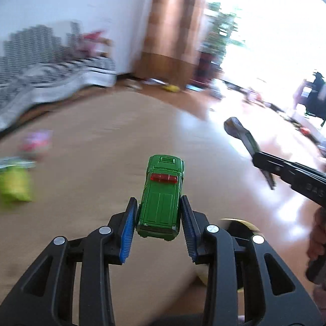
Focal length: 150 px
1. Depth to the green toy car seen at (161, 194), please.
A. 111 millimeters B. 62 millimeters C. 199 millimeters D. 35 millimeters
A. 111 millimeters
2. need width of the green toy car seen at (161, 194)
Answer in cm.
2.7 centimeters
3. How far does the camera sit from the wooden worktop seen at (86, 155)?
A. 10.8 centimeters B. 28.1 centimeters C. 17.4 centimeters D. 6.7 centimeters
B. 28.1 centimeters
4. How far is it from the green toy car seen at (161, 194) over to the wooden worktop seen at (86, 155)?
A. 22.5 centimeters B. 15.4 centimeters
A. 22.5 centimeters
